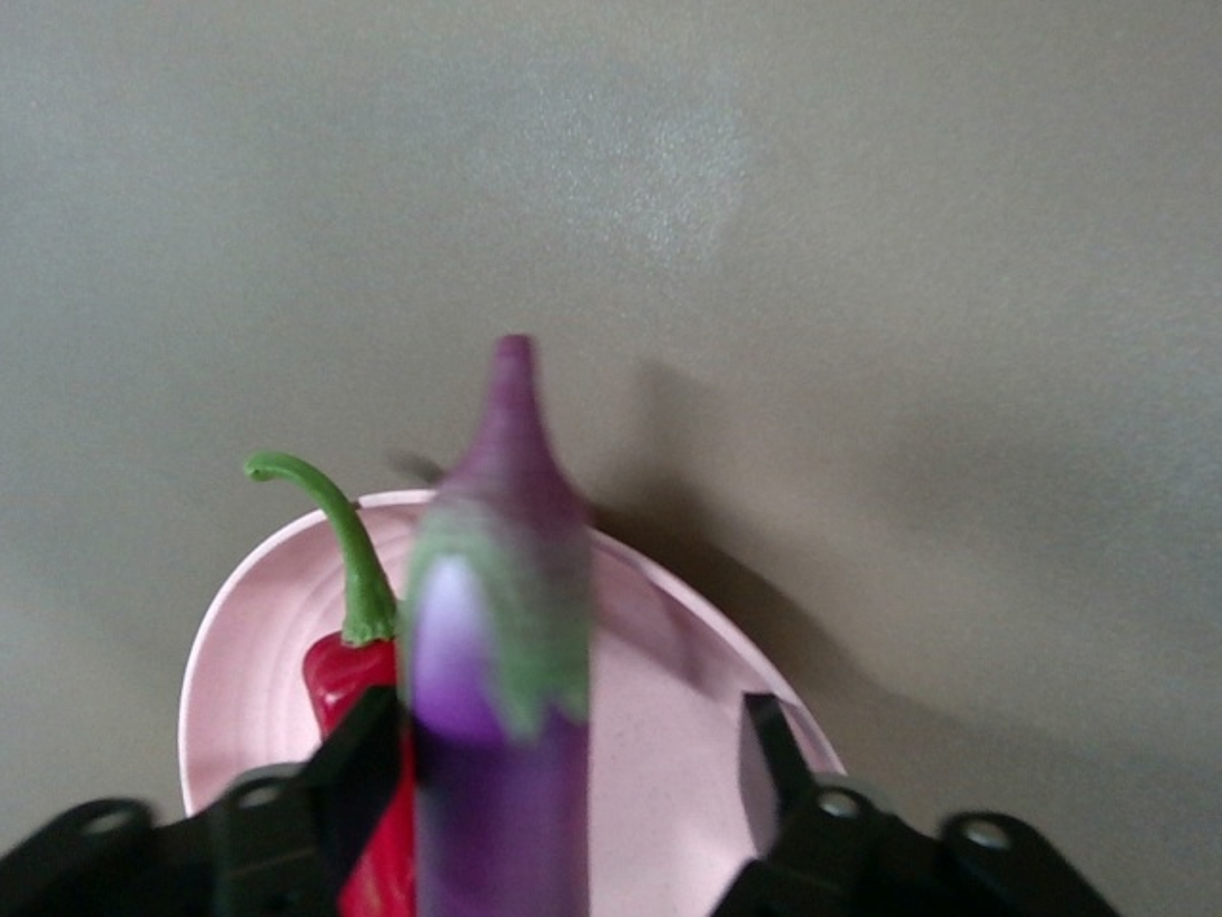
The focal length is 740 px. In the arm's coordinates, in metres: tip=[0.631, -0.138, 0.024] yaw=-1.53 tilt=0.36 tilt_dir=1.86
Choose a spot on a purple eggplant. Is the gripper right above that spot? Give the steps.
Purple eggplant: pixel (499, 602)
Where the gripper would land: (570, 746)
Gap right in the image ≈ -0.001 m
Gap up in the image ≈ 0.043 m
Image right, in the arm's axes = (cos(yaw), sin(yaw)) = (cos(-1.53), sin(-1.53)) = (0.041, -0.999)
Image up, in the arm's axes = (-sin(yaw), cos(yaw)) = (0.999, 0.041)
Move = gap right × image right + gap up × image up = -0.001 × (0.041, -0.999) + 0.043 × (0.999, 0.041) = (0.043, 0.003) m
Target = tip + move = (0.631, -0.138) + (0.043, 0.003) = (0.674, -0.135) m
Distance to move = √(0.043² + 0.003²) = 0.043 m
Lined up (within 0.02 m)? 0.043 ≥ 0.02, so no
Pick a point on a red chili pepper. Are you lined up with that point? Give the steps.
Red chili pepper: pixel (350, 660)
Where the gripper would land: (570, 746)
Gap right in the image ≈ -0.051 m
Gap up in the image ≈ 0.017 m
Image right, in the arm's axes = (cos(yaw), sin(yaw)) = (cos(-1.53), sin(-1.53)) = (0.041, -0.999)
Image up, in the arm's axes = (-sin(yaw), cos(yaw)) = (0.999, 0.041)
Move = gap right × image right + gap up × image up = -0.051 × (0.041, -0.999) + 0.017 × (0.999, 0.041) = (0.015, 0.052) m
Target = tip + move = (0.631, -0.138) + (0.015, 0.052) = (0.646, -0.086) m
Distance to move = √(0.015² + 0.052²) = 0.054 m
Lined up (within 0.02 m)? 0.054 ≥ 0.02, so no
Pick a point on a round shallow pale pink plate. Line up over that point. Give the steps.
Round shallow pale pink plate: pixel (676, 667)
Where the gripper would land: (570, 746)
Gap right in the image ≈ 0.017 m
Gap up in the image ≈ 0.011 m
Image right, in the arm's axes = (cos(yaw), sin(yaw)) = (cos(-1.53), sin(-1.53)) = (0.041, -0.999)
Image up, in the arm's axes = (-sin(yaw), cos(yaw)) = (0.999, 0.041)
Move = gap right × image right + gap up × image up = 0.017 × (0.041, -0.999) + 0.011 × (0.999, 0.041) = (0.012, -0.017) m
Target = tip + move = (0.631, -0.138) + (0.012, -0.017) = (0.643, -0.155) m
Distance to move = √(0.012² + (-0.017)²) = 0.021 m
Lined up before the move (within 0.02 m)? 0.021 ≥ 0.02, so no
